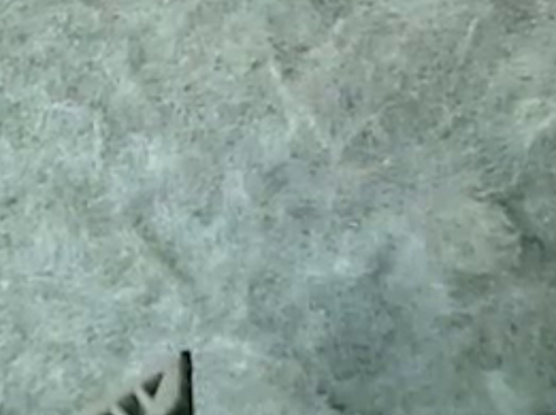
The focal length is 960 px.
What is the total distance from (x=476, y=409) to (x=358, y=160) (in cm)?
4.7

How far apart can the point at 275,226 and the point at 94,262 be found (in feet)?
0.111

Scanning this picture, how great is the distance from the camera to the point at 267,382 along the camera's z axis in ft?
0.516

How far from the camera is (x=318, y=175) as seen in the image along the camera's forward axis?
167 millimetres

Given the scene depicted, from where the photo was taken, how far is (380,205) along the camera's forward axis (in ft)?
0.532

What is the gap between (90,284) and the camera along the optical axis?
0.563ft

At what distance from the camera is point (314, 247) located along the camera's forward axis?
163 mm

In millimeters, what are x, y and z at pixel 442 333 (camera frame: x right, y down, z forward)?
(26, 20, 153)

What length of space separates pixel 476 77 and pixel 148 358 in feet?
0.244

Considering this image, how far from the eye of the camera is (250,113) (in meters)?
0.174

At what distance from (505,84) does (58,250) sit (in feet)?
0.278

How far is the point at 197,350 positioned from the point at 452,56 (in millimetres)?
67

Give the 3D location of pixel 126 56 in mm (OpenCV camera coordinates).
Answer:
(-29, -29, 185)

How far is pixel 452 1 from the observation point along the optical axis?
0.561ft

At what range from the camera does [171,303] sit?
6.55 inches

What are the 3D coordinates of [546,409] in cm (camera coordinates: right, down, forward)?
(4.1, 3.1, 14.5)

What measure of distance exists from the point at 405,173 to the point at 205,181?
0.118ft

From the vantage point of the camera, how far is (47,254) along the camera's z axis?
0.176 meters
